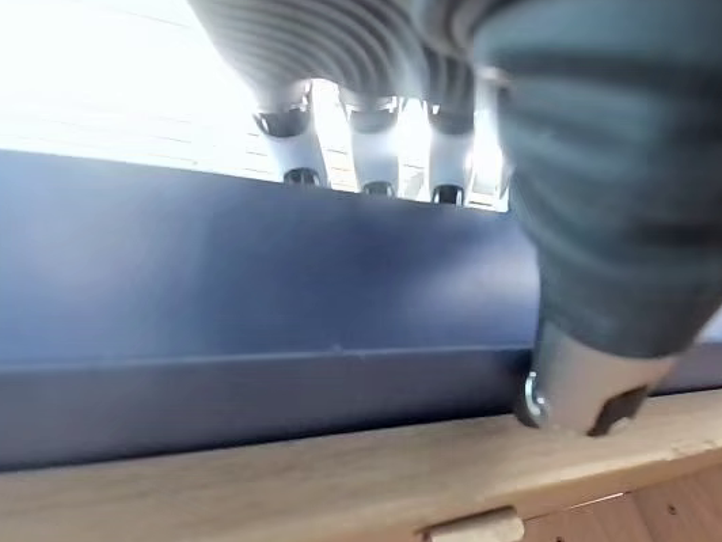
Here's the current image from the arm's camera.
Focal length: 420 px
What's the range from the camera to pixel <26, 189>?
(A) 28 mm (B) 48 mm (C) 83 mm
(C)
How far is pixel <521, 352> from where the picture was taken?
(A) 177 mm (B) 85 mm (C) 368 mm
(B)
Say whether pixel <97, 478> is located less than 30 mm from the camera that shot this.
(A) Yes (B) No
(B)
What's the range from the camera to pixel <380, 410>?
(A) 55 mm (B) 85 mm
(B)
